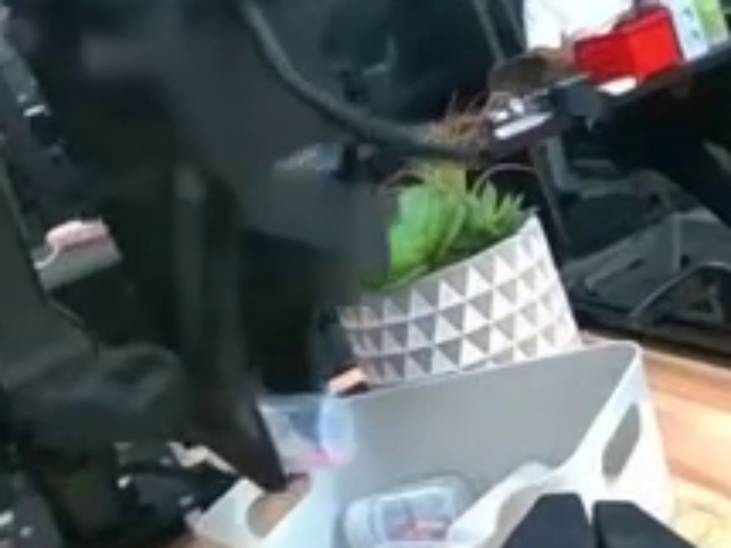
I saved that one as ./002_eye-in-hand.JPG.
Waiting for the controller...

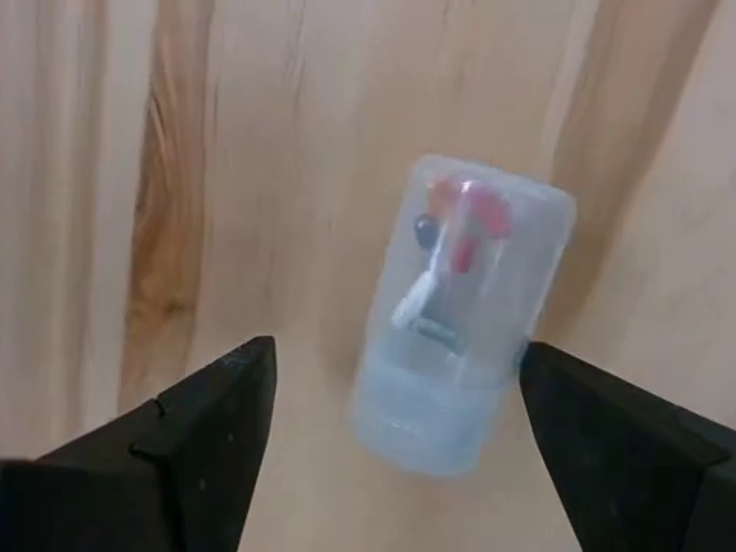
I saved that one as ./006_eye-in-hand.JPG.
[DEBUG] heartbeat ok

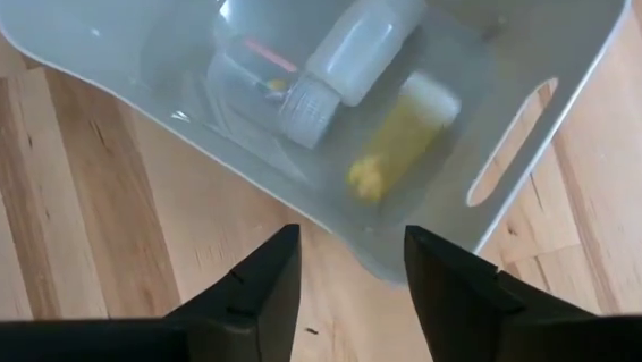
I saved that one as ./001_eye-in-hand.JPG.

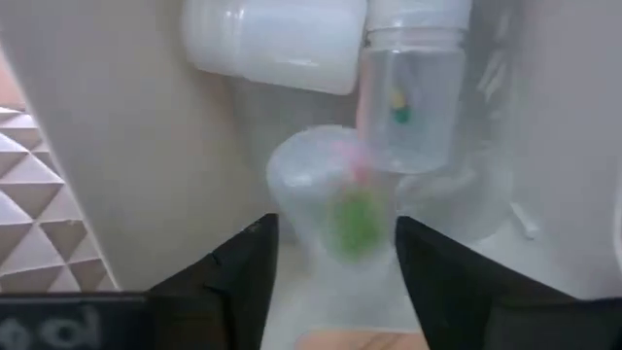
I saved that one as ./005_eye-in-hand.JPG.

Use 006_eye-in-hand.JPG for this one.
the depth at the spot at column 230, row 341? 11.9 cm.
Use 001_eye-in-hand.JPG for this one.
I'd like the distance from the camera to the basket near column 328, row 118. Close to 19.4 cm.
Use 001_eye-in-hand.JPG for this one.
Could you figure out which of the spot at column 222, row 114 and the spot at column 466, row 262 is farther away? The spot at column 222, row 114 is more distant.
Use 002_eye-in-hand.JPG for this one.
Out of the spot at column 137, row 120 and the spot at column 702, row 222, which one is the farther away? The spot at column 702, row 222 is farther.
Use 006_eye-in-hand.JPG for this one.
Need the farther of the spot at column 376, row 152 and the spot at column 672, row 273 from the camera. That's the spot at column 672, row 273.
